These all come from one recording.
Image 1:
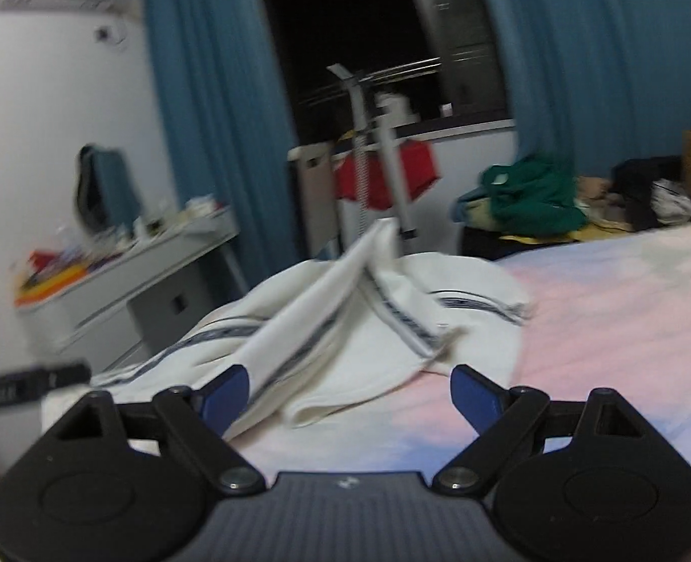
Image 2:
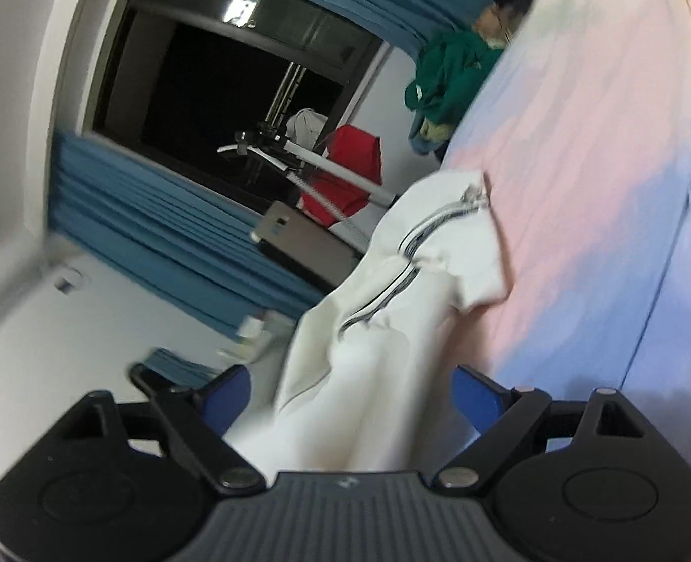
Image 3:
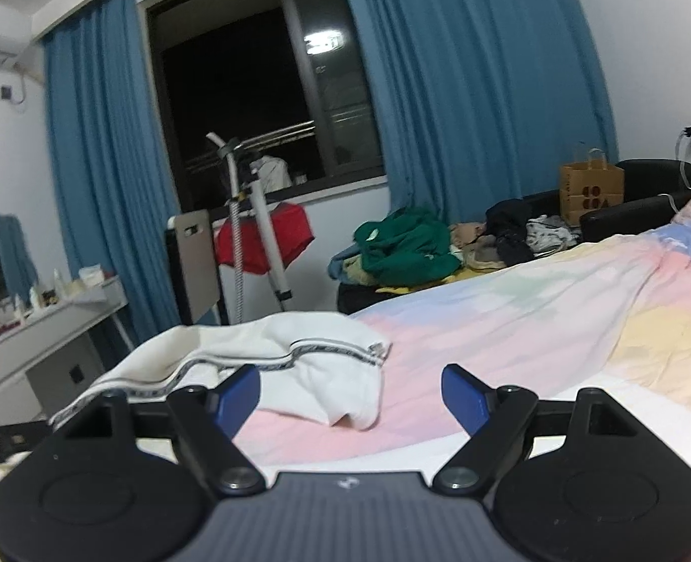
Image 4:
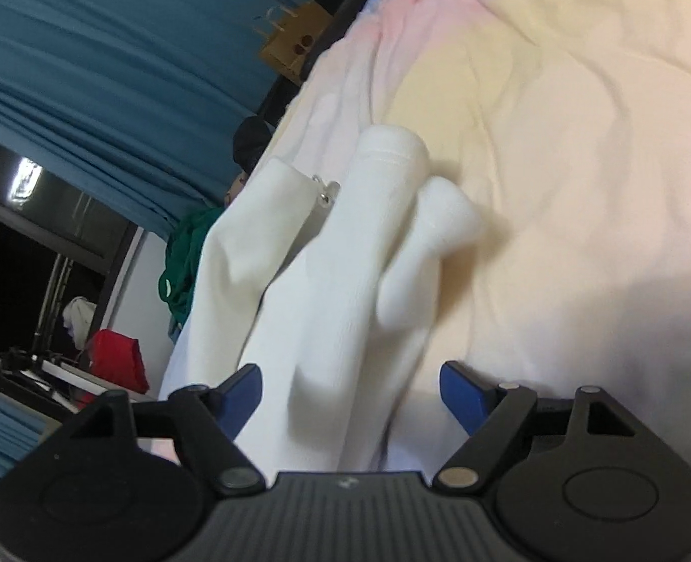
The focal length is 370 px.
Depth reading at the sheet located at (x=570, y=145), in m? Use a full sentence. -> The distance from the camera to the sheet located at (x=570, y=145) is 0.13m.
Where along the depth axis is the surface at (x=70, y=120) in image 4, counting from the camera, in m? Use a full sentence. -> The camera sees the surface at (x=70, y=120) in image 4 at a depth of 1.23m.
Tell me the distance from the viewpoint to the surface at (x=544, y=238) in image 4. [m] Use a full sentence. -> Measured from the camera, the surface at (x=544, y=238) in image 4 is 0.14m away.
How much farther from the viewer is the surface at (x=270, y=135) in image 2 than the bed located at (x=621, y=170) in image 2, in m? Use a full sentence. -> The depth of the surface at (x=270, y=135) in image 2 exceeds that of the bed located at (x=621, y=170) in image 2 by 0.96m.
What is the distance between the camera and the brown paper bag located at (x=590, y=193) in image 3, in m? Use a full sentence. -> The brown paper bag located at (x=590, y=193) in image 3 appears at a camera distance of 1.58m.
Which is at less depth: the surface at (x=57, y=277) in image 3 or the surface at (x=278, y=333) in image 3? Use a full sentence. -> Checking the surface at (x=57, y=277) in image 3 against the surface at (x=278, y=333) in image 3, the one with less depth is the surface at (x=278, y=333) in image 3.
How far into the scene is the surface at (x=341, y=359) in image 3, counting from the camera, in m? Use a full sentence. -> Looking through the camera, the surface at (x=341, y=359) in image 3 is about 0.55m away.
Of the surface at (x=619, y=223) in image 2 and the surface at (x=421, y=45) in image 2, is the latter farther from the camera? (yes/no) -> yes
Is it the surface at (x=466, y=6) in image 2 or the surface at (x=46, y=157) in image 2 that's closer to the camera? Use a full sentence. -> Of the two, the surface at (x=466, y=6) in image 2 and the surface at (x=46, y=157) in image 2, the one nearest the camera is the surface at (x=466, y=6) in image 2.
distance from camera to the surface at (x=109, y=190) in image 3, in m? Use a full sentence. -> The distance between the lens and the surface at (x=109, y=190) in image 3 is 1.87m.
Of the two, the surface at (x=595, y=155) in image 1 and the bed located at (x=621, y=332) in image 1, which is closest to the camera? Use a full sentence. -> Depth-wise, of the surface at (x=595, y=155) in image 1 and the bed located at (x=621, y=332) in image 1, the nearer is the bed located at (x=621, y=332) in image 1.
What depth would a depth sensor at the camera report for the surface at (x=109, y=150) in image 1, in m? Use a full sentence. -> Seen from the camera, the surface at (x=109, y=150) in image 1 lies at a depth of 1.75m.
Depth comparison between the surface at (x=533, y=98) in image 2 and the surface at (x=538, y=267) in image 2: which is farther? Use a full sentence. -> Of the surface at (x=533, y=98) in image 2 and the surface at (x=538, y=267) in image 2, the one with the larger depth is the surface at (x=533, y=98) in image 2.
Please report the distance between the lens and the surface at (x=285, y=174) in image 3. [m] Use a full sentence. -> The surface at (x=285, y=174) in image 3 is at a depth of 2.46m.
